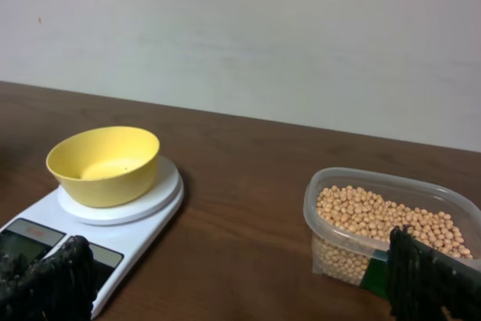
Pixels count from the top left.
> Measured only along the gripper's pointing direction, how far away from the fingertips is the white scale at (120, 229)? Round it. Write numbers in words.
Eighteen centimetres
> What is the current distance between the fingertips and the pale yellow bowl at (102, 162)? Round it. Write numbers in words.
Thirty-two centimetres
> If I wanted my jaws lined up with the white scale, how far would I slide sideways? Round it. Write numbers in words.
Left: twelve centimetres
